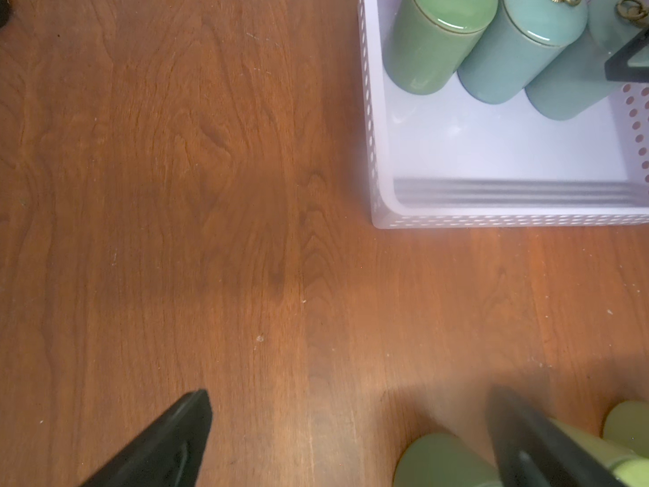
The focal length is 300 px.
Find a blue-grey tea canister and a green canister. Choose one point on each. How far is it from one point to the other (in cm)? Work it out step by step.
Blue-grey tea canister: at (572, 85), depth ≈ 30.2 cm
Green canister: at (447, 9), depth ≈ 23.9 cm
Offset in the image plane ≈ 14.9 cm
Depth offset = 30.2 − 23.9 = 6.3 cm
Total distance = √(offset in the image plane² + depth offset²) = √(14.9² + 6.3²) = 16.2 cm
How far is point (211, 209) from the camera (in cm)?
26.1
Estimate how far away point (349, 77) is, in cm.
31.1
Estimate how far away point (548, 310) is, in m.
0.299
